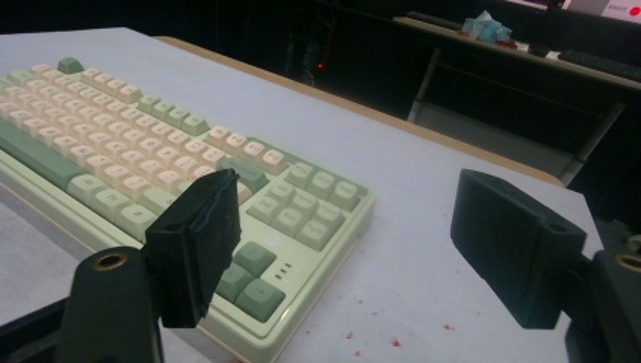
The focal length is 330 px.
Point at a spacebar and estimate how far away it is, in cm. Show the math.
Location: (47, 162)
Endpoints: (28, 167), (43, 144)
Size in pixels = √((43 - 28)² + (167 - 144)²) = 27 px
Physical size ≈ 1.9 cm
Distance = focal length · physical size / size in pixels = 330 · 1.9 / 27 = 23.2 cm
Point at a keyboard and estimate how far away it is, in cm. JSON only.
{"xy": [108, 148], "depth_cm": 24.0}
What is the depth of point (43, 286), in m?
0.17
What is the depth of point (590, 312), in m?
0.06
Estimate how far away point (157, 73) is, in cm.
46.0
